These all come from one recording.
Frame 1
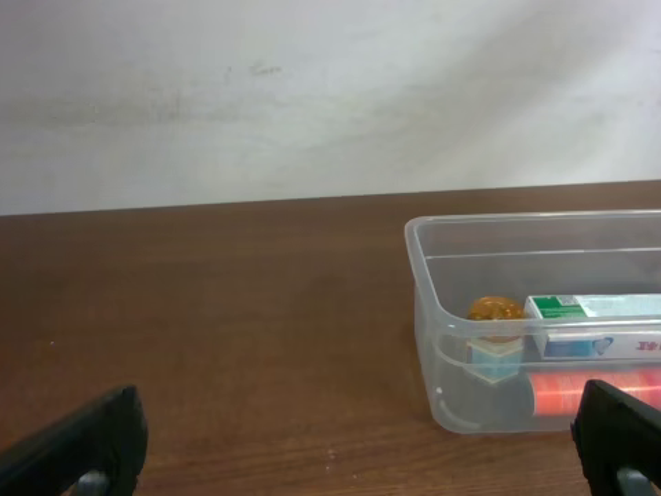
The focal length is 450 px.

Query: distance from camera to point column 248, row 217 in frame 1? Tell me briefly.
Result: Somewhere near 0.587 m.
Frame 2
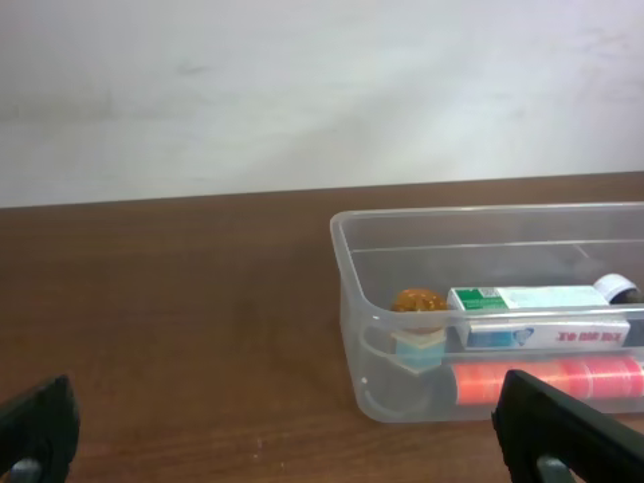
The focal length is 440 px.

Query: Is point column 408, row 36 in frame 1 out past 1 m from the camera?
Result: no
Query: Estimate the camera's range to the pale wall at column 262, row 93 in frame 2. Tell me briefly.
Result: 0.563 m from the camera.
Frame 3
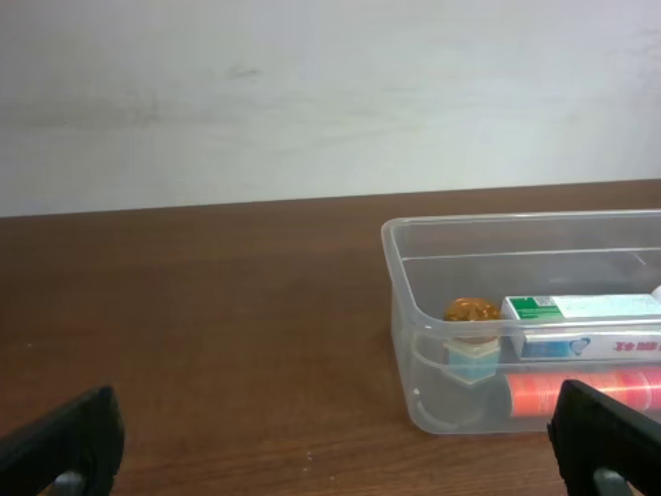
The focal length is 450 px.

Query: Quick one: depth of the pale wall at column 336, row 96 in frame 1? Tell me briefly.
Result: The camera is 0.569 m from the pale wall at column 336, row 96 in frame 1.
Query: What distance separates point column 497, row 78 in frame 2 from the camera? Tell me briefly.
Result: Point column 497, row 78 in frame 2 sits about 0.612 m away.
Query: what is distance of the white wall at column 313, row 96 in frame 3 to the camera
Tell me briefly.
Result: Approximately 0.568 m.
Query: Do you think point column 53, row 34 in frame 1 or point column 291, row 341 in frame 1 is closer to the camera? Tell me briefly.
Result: Point column 291, row 341 in frame 1 is nearer the lens.
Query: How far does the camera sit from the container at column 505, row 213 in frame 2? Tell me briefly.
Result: Maybe 0.361 m.
